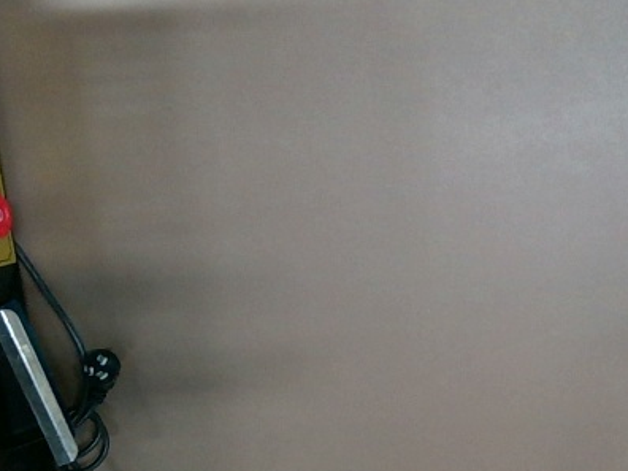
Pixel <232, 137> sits 59.8cm from the camera.
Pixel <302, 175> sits 59.4cm from the camera.
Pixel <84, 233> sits 61.9cm from the camera.
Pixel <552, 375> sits 59.1cm from the camera.
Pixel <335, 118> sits 58.7cm from the camera.
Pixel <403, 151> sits 58.3cm from the camera.
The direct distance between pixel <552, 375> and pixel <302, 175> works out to 31.9cm.
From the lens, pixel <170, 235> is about 61.1cm away.
